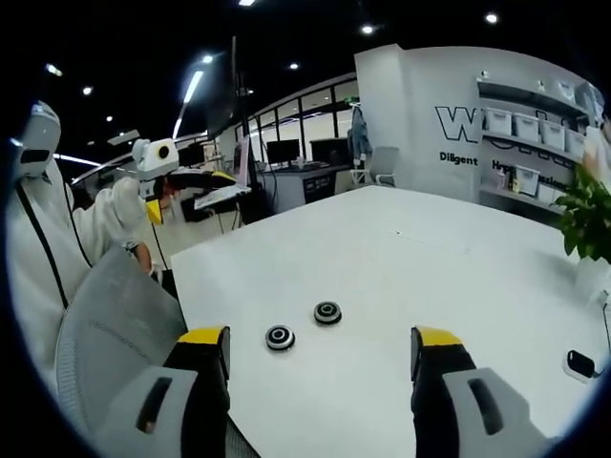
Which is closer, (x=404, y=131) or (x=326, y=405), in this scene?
(x=326, y=405)

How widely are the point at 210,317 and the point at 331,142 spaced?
3524 mm

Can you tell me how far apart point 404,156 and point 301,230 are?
7.015ft

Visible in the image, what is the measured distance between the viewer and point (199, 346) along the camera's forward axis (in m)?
0.103

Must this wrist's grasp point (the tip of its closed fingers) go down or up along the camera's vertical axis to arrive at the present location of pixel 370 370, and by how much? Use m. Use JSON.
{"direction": "down", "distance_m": 0.114}

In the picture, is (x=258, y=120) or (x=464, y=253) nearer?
(x=464, y=253)

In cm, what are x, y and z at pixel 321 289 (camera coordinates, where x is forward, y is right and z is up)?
(38.0, 1.2, -10.5)

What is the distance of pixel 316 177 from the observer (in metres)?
2.374

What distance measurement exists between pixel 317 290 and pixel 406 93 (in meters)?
2.637

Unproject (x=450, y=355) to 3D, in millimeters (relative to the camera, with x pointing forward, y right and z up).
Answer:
(87, 83, -74)

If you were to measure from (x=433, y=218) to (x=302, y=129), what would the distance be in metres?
4.169

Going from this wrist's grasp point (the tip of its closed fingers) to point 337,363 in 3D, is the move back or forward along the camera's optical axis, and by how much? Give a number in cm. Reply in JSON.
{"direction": "forward", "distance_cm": 10.6}

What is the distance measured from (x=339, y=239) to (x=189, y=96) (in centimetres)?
392.2

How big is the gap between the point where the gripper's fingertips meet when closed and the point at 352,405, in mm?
149

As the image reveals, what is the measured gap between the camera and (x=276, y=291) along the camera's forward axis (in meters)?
0.386

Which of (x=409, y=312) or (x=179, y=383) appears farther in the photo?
(x=409, y=312)

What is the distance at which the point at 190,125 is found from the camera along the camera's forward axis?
4.114 metres

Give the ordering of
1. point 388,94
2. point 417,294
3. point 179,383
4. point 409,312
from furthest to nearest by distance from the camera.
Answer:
point 388,94 → point 417,294 → point 409,312 → point 179,383

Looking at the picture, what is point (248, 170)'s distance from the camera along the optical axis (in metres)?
0.935

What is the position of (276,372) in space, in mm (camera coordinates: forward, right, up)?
(222, -52, -184)

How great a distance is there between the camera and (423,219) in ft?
2.130

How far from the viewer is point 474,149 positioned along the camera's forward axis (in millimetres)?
1672

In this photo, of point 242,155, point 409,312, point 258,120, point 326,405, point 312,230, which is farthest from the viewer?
point 258,120

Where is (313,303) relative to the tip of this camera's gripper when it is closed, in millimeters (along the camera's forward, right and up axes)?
(221, -7, -61)

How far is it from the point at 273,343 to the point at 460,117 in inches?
108.72

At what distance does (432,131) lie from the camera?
196.0 centimetres

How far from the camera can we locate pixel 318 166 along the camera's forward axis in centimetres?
250.5
